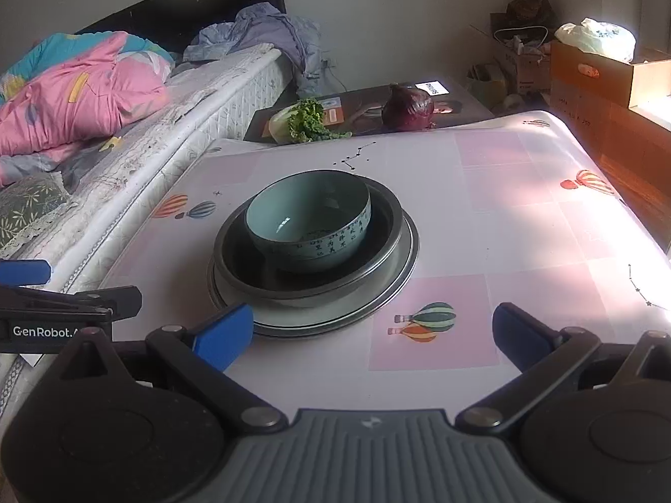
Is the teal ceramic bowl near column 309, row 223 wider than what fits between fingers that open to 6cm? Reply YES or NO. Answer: YES
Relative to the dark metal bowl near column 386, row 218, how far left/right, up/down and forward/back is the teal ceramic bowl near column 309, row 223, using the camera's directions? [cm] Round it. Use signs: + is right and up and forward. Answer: [-8, -1, +5]
